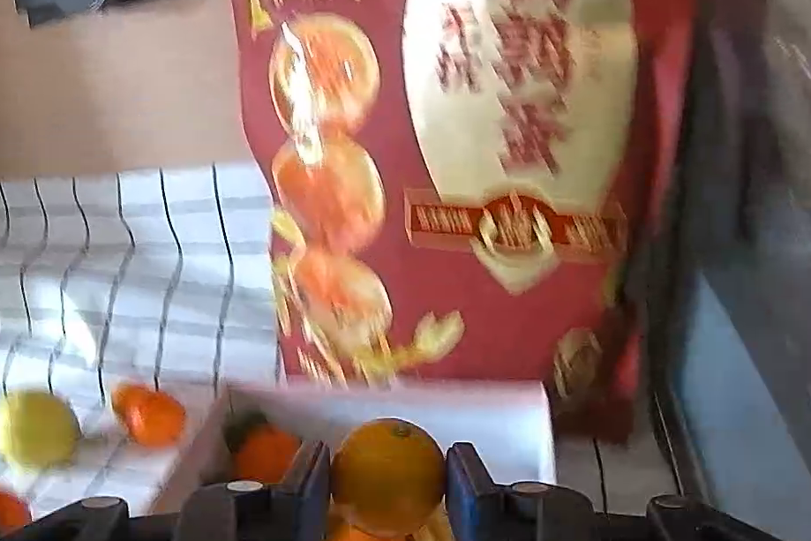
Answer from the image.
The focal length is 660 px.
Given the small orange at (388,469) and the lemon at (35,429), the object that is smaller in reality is the small orange.
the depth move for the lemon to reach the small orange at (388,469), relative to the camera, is closer
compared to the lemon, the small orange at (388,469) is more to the right in this shot.
